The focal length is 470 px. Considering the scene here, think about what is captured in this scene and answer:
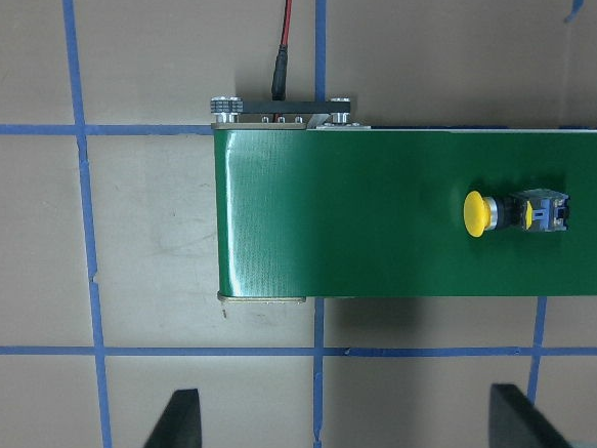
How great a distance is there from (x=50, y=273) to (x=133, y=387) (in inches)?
6.09

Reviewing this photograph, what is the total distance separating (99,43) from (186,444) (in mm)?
435

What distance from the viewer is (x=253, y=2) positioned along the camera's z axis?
45.2 cm

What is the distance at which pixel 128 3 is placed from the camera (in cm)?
45.3

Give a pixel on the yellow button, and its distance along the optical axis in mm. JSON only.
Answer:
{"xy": [516, 213], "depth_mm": 390}

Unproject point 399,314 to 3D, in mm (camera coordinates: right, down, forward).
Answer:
(110, 98, 515)

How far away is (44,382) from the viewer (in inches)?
21.00

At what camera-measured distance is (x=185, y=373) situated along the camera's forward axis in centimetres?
53.0

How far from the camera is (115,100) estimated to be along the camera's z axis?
1.546 ft

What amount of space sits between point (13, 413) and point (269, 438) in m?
0.293

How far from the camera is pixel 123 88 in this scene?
1.538ft

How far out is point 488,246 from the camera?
422 millimetres

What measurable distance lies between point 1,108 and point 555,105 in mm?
550

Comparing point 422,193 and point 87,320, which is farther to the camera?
point 87,320

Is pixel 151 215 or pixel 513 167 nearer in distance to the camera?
pixel 513 167

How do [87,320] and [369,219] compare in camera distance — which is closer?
[369,219]

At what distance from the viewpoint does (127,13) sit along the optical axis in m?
0.455

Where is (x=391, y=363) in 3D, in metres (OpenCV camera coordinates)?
(0.104, 0.155, 0.526)
